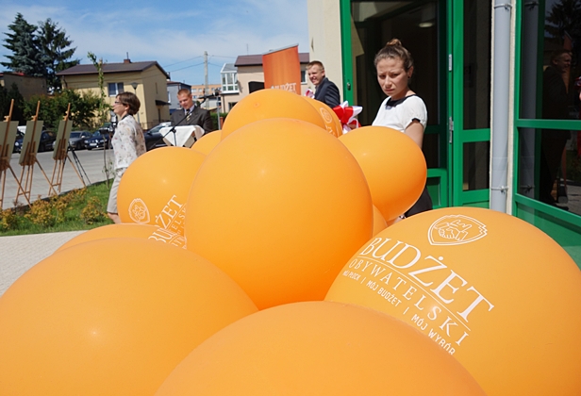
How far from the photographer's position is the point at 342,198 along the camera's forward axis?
5.13 feet

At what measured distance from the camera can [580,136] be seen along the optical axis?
364cm

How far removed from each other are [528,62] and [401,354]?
4327 millimetres

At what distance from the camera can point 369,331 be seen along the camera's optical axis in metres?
0.83

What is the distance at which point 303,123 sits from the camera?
1.74 m

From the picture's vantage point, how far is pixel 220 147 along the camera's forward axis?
1.72m

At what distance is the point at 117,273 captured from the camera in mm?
1179

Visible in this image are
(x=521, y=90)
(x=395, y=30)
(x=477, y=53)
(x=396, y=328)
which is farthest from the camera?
(x=395, y=30)

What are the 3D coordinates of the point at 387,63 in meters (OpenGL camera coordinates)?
(0.65, 0.91, -3.05)

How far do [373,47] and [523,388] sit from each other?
234 inches

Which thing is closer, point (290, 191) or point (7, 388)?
point (7, 388)

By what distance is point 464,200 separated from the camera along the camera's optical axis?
539 centimetres

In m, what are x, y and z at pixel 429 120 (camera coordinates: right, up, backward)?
(1.87, 1.05, -6.08)

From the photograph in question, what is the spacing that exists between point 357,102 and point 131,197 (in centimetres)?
460

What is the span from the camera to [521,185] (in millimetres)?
4527

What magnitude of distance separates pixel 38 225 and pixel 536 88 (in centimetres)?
734

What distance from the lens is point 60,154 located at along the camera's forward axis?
10602 mm

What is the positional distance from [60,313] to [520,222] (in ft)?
4.60

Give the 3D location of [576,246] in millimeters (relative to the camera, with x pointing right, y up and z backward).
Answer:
(2339, -397, -3691)

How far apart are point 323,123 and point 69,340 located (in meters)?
2.01

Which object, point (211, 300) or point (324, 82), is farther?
point (324, 82)

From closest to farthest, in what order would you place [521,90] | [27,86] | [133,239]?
[133,239] < [521,90] < [27,86]

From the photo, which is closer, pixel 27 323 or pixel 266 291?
pixel 27 323
